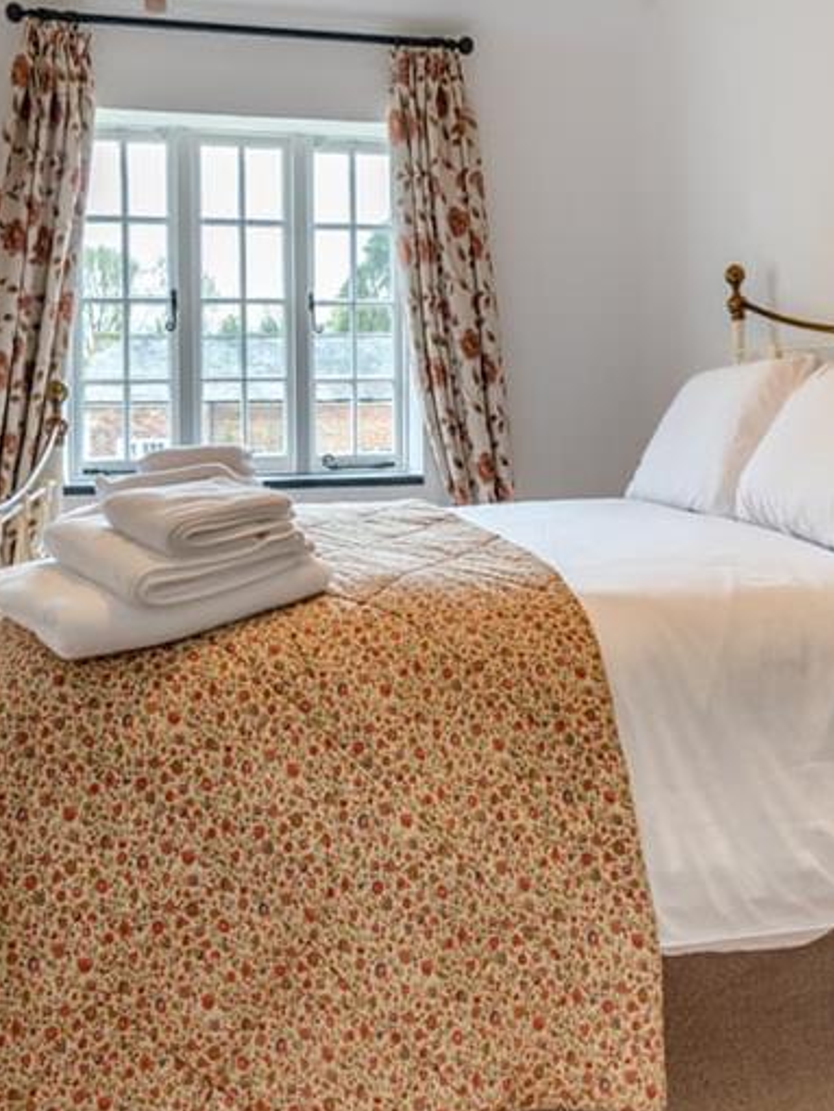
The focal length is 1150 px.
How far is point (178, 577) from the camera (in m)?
1.545
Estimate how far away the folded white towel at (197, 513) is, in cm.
156.2
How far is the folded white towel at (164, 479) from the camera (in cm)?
242.4
